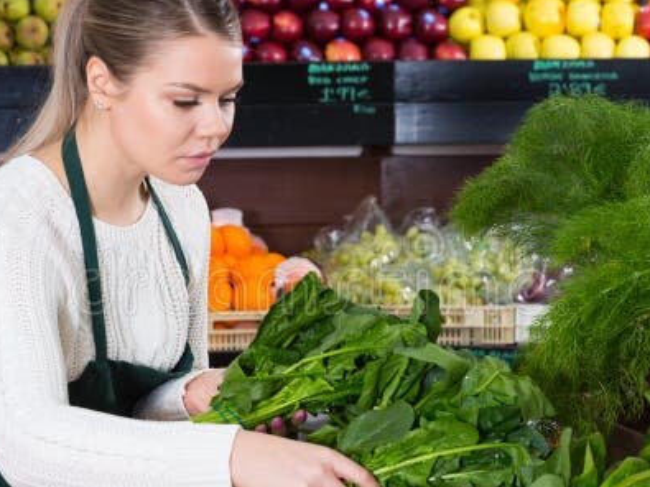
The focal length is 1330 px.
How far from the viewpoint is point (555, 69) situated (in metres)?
3.82

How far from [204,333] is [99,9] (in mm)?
621

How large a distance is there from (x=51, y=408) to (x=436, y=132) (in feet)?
7.65

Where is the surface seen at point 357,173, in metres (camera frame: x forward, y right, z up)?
(4.33, 0.11, 0.23)

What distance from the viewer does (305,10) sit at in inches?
159

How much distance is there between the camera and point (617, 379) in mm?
1618

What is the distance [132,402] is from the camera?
2085 millimetres

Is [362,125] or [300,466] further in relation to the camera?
[362,125]

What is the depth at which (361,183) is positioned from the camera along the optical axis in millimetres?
4345

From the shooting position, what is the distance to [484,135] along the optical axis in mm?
3758

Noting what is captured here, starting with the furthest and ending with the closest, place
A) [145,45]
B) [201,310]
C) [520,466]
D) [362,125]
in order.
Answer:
1. [362,125]
2. [201,310]
3. [145,45]
4. [520,466]

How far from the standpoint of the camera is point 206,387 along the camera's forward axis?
1.98m

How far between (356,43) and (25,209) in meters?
2.40

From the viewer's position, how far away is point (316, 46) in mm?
4035

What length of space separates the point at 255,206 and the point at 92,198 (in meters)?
2.41

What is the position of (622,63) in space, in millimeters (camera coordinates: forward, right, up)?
(3821, 852, 515)

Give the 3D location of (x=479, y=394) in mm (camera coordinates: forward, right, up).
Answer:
(1406, 164, -159)

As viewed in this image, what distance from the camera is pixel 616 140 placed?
201 cm

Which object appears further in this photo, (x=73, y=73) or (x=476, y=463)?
(x=73, y=73)

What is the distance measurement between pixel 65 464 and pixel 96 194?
50 centimetres

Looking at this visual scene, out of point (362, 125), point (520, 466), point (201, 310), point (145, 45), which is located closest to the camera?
point (520, 466)

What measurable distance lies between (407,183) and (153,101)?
256 cm

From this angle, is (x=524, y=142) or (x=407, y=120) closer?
(x=524, y=142)
